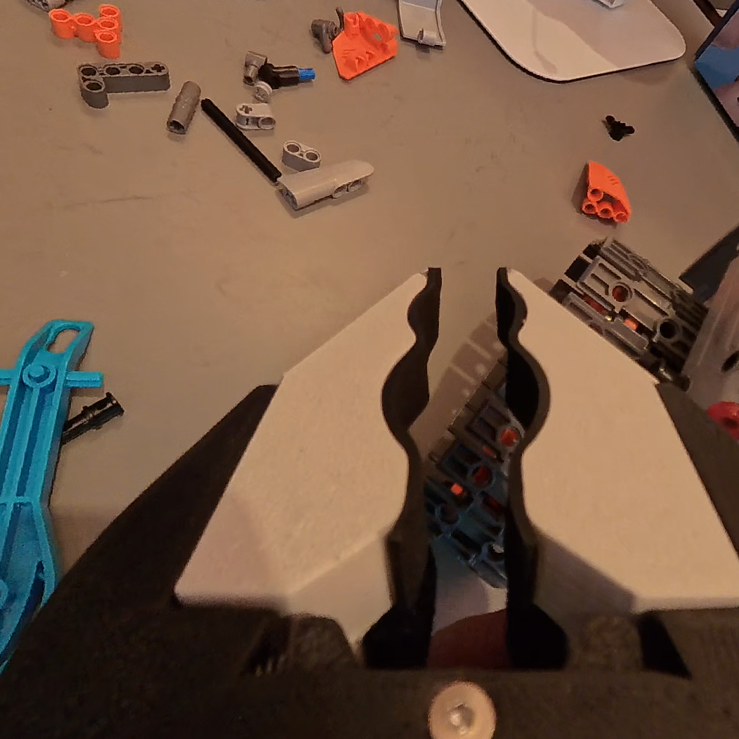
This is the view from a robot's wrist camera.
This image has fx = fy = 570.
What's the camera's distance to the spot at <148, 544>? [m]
0.076 m
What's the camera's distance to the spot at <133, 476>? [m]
0.180 m
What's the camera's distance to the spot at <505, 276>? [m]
0.123 m
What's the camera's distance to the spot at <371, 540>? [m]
0.072 m
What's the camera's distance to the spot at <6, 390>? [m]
0.185 m
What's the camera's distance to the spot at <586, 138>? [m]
0.288 m
